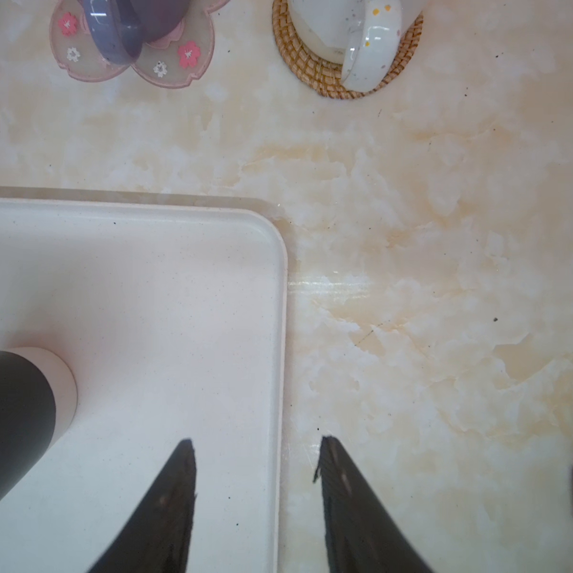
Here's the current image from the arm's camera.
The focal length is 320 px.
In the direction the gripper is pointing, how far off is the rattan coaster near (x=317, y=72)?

~20.4 cm.

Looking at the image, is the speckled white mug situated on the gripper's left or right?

Right.

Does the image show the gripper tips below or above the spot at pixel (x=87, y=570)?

Above.

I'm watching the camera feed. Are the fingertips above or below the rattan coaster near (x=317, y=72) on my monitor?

Below.

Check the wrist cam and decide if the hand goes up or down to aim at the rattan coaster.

Up.

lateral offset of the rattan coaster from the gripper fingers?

Right by 4.3 cm.

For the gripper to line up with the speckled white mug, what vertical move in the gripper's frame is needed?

Up by 12.0 cm.

